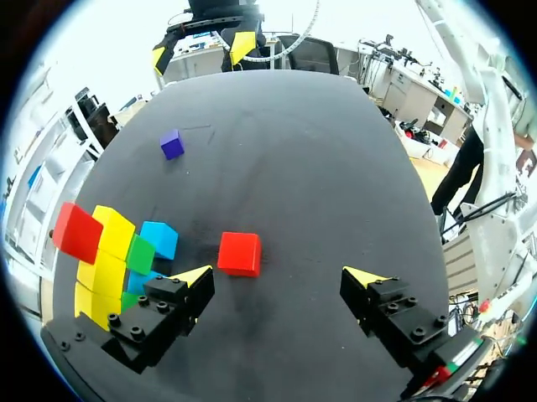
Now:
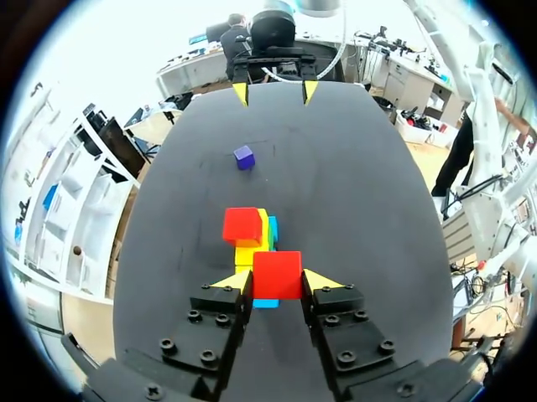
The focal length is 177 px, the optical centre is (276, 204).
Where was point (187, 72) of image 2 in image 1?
[187, 66]
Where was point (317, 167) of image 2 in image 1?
[259, 159]
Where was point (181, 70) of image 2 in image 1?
[181, 63]
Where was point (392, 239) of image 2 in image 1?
hidden
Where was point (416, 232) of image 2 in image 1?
[406, 270]
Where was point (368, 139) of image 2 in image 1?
[348, 129]
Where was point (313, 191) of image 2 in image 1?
[241, 191]
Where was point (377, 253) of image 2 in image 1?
[329, 305]
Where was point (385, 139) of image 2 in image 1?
[372, 132]
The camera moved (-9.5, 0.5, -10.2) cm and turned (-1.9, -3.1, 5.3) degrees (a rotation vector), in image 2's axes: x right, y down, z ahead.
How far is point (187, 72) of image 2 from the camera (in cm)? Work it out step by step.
Same point in image 1: (187, 66)
Lens distortion: too large to triangulate
Depth by eye ≈ 220.0 cm
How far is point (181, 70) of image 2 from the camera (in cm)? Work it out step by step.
Same point in image 1: (181, 63)
Lens distortion: too large to triangulate
Depth by eye ≈ 210.5 cm
